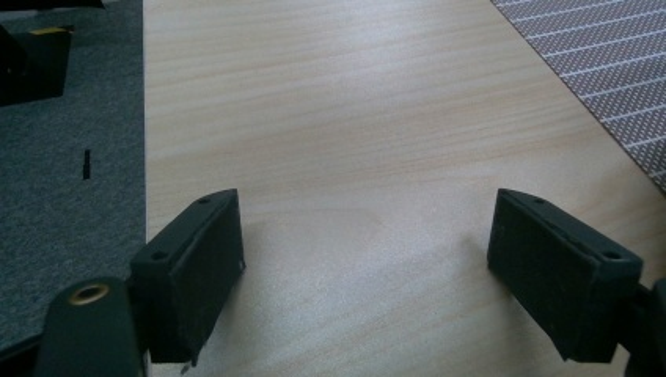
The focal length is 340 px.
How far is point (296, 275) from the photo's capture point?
101 mm

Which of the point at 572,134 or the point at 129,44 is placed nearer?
the point at 572,134

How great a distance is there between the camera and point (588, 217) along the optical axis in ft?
0.363

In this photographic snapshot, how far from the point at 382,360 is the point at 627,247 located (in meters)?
0.085

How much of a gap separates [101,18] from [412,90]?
1534 millimetres

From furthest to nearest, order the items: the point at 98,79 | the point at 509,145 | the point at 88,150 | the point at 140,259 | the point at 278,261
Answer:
1. the point at 98,79
2. the point at 88,150
3. the point at 509,145
4. the point at 278,261
5. the point at 140,259

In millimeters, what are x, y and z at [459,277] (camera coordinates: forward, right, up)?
(101, 37, -26)

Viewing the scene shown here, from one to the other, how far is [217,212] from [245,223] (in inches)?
1.23

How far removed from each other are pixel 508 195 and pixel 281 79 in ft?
0.324

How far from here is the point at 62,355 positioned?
0.046 meters

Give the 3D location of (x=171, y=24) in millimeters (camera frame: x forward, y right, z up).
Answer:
(159, -76, 77)

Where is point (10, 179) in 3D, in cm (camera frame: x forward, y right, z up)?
(91.0, -86.9, 2.4)

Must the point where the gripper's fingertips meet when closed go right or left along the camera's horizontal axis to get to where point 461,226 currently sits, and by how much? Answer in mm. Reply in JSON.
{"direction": "right", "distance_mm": 31}

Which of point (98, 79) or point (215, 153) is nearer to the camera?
point (215, 153)

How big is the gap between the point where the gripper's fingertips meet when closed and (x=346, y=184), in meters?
0.011

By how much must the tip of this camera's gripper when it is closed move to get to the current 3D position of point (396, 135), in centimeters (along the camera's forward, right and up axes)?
(1.3, 1.4, 2.7)

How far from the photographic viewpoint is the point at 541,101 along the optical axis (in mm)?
136

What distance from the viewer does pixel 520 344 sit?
9.2 centimetres

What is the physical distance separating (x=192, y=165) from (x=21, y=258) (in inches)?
38.85

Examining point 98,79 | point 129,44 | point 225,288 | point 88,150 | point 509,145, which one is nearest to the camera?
point 225,288

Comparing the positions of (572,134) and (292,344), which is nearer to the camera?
(292,344)

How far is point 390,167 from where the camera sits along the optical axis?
0.393ft

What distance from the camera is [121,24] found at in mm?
1223

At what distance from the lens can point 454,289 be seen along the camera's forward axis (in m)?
0.099

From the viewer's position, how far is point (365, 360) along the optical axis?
3.54 inches

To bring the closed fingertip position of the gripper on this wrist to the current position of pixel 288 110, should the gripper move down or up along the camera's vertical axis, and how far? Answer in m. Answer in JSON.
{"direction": "up", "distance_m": 0.038}
